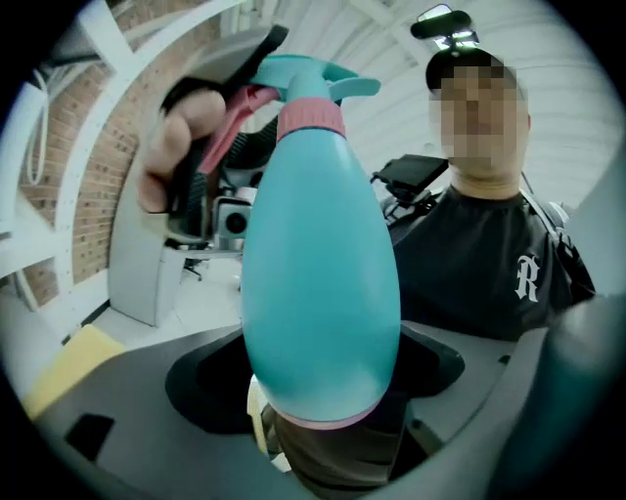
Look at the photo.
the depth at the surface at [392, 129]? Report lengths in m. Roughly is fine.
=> about 1.4 m
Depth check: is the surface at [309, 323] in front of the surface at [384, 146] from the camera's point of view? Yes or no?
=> yes
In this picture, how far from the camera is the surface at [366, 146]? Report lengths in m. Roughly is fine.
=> about 1.9 m
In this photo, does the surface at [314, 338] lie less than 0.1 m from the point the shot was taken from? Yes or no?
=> yes
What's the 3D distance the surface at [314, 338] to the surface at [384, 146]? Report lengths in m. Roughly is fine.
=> about 2.4 m
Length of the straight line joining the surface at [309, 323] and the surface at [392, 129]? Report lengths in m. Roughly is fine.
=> about 2.2 m
